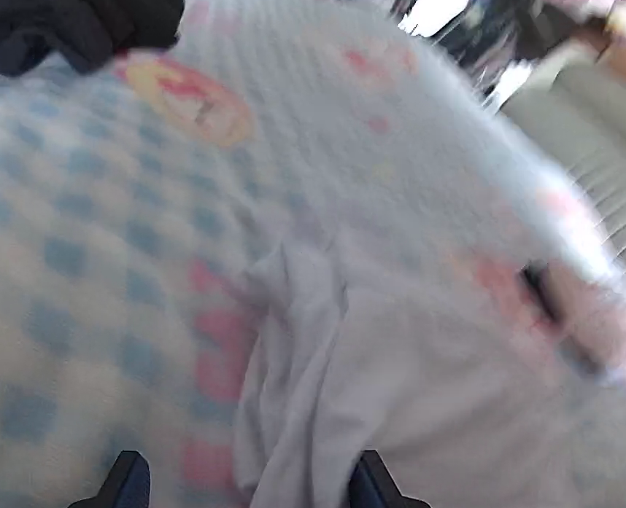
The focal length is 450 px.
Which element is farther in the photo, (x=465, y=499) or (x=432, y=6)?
(x=432, y=6)

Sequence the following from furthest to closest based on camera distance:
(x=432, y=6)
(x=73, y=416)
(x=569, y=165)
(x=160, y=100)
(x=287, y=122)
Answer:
(x=432, y=6) > (x=569, y=165) > (x=287, y=122) > (x=160, y=100) > (x=73, y=416)

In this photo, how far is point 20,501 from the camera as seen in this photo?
7.4 centimetres

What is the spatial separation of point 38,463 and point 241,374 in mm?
76

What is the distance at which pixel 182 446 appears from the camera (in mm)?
114

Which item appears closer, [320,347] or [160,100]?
[320,347]

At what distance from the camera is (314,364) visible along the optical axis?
5.03 inches

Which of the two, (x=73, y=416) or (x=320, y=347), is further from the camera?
(x=320, y=347)

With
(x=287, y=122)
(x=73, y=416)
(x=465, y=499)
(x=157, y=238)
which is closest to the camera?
(x=73, y=416)

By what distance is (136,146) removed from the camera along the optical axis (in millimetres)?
203

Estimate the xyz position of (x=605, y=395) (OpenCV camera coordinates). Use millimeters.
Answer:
(345, 138, 421)

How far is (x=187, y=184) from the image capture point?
206mm

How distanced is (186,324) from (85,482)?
0.066 m

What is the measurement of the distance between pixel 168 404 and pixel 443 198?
0.438 m

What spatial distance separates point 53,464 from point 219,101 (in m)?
0.275

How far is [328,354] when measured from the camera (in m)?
0.130

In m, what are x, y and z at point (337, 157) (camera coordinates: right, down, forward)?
(0.021, -0.081, 0.368)

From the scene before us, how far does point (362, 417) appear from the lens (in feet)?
0.384

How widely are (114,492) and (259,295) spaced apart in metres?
0.098

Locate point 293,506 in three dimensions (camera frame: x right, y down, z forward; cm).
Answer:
(-0.3, 6.3, 10.1)

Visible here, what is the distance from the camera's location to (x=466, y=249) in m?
0.428

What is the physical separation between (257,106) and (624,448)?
0.481 m

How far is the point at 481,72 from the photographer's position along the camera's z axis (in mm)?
1505
